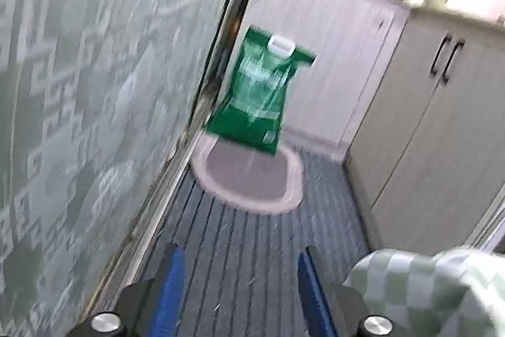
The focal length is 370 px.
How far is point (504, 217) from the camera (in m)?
0.556
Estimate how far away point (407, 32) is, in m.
1.186
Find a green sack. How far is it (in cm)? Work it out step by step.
Position in the image: (249, 113)
Edge pixels: (240, 142), (283, 37)
Span in the image = sqrt((283 - 240)^2 + (142 - 37)^2) = 113 px
Real span: about 41.9 cm
Depth = focal length * real span / span in the image = 370 * 41.9 / 113 = 137.2 cm
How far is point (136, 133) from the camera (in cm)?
44.4
